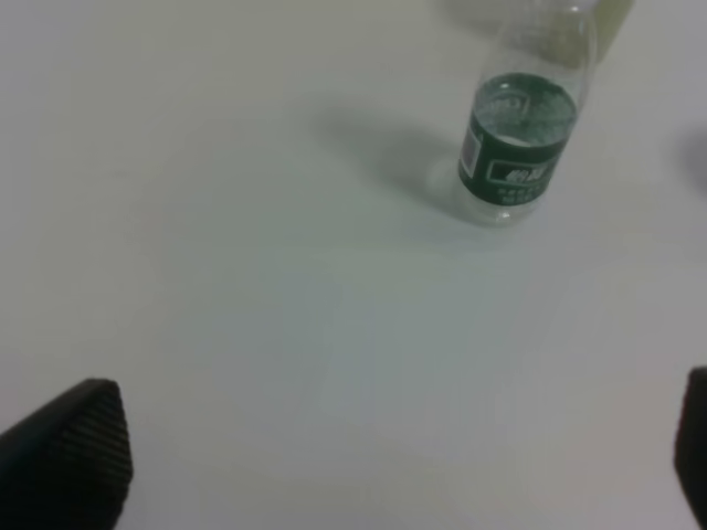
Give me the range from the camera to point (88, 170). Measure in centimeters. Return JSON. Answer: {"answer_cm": 40.8}
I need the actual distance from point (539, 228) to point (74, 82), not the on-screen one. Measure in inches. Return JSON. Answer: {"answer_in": 12.6}
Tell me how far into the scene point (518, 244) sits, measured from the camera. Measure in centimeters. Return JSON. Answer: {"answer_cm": 39.6}
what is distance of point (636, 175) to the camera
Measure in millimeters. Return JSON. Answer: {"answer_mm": 437}
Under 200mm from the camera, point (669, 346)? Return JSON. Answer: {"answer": false}
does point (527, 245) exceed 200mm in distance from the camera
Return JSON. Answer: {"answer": true}
